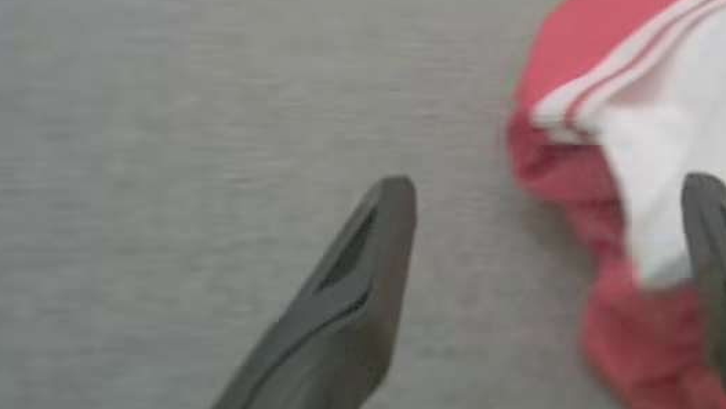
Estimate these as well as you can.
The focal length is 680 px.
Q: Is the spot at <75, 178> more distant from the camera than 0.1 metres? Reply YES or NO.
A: YES
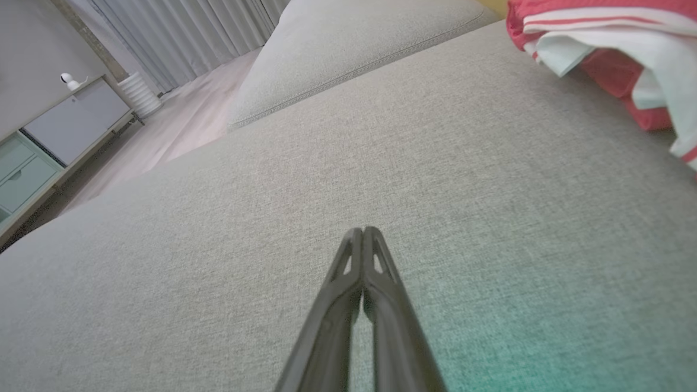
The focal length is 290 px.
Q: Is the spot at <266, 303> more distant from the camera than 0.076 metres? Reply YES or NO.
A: YES
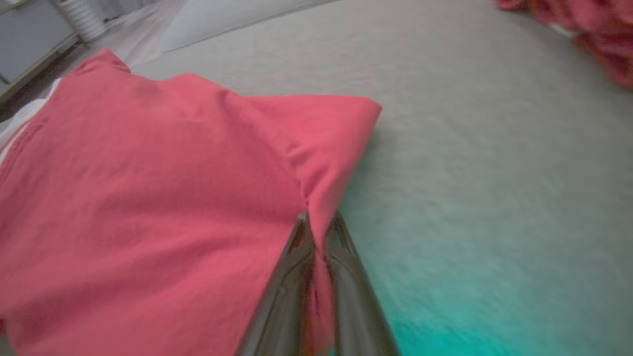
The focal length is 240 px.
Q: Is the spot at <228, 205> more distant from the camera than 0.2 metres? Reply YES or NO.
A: NO
